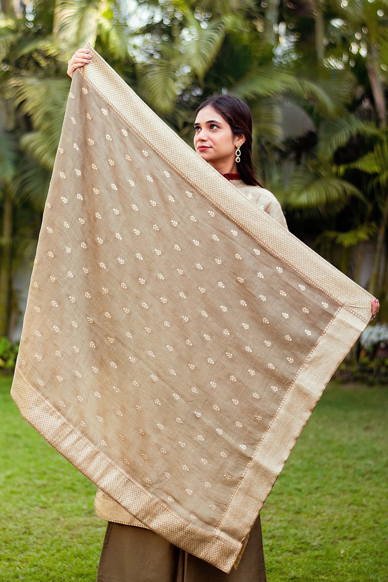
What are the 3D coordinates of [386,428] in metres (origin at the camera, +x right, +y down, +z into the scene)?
(1.66, 1.18, 5.02)

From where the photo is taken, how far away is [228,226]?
70.9 inches

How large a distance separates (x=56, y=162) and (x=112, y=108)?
0.80ft

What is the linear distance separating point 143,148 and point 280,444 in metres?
1.00

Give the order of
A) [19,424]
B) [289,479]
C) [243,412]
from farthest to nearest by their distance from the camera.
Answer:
[19,424]
[289,479]
[243,412]

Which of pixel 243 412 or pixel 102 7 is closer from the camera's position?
pixel 243 412

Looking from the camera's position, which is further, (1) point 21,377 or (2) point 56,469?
(2) point 56,469

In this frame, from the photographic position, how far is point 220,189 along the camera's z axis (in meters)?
1.81

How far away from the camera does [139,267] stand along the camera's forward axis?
5.81 feet

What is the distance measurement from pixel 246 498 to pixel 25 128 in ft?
22.7

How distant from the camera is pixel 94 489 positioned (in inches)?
142

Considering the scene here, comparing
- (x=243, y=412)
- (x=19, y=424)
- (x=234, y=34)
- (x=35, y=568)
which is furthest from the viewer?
(x=234, y=34)

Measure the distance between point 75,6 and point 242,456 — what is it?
17.5ft

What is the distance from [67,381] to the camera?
1748 millimetres

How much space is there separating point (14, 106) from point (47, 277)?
608cm

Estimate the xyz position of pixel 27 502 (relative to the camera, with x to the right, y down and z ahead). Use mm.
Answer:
(-949, 1207, 3338)

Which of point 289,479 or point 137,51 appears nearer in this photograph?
point 289,479

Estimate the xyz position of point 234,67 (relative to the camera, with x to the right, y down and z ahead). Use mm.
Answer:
(433, -2415, 6324)

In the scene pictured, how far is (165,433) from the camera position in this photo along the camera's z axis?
1733 mm

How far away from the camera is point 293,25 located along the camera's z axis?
25.7 ft

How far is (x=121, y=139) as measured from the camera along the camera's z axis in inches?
71.3

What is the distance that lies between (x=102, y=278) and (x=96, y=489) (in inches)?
89.7

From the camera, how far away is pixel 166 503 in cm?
172
